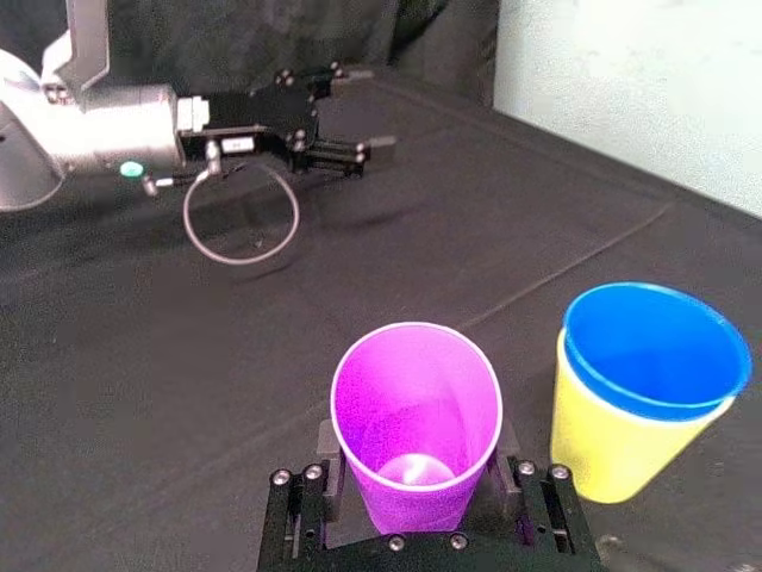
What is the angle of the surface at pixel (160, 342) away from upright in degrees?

Roughly 90 deg

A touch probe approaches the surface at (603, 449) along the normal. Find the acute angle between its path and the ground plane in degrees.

Roughly 8 deg

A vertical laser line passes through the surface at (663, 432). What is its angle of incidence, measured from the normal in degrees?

Roughly 84 deg

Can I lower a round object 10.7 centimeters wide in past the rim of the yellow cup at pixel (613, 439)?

No

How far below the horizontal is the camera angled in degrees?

Roughly 41 deg

